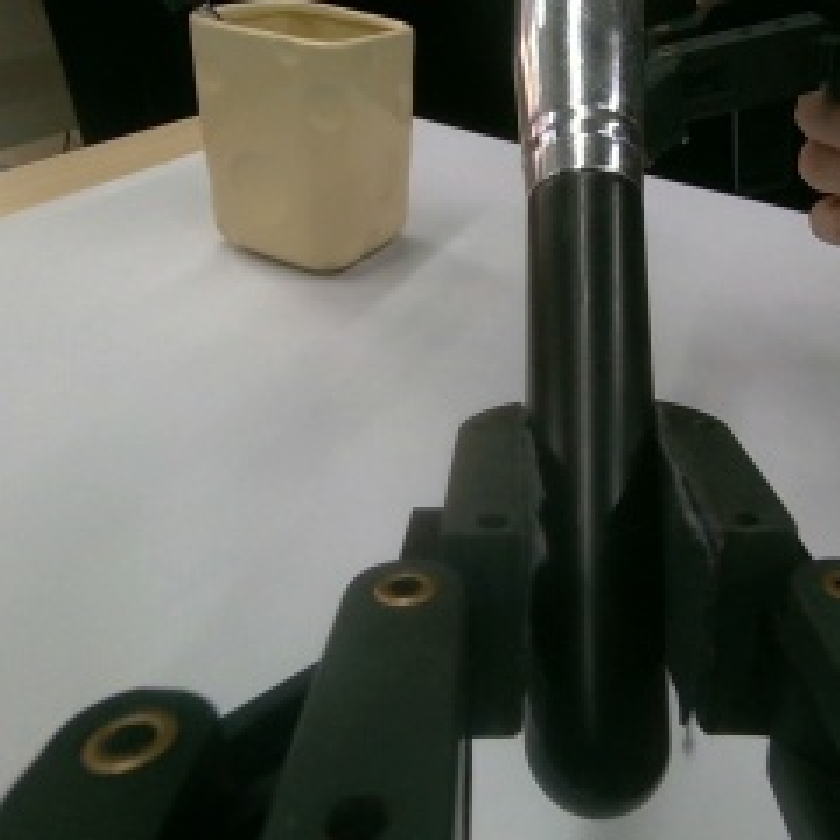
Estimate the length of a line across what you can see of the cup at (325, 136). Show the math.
Actual size ~ 9.6 cm
Endpoints: (204, 136), (411, 136)
Size in pixels = 411 - 204 = 207 px
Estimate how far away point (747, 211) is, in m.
0.527
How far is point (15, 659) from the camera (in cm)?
19.4
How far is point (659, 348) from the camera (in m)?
0.364
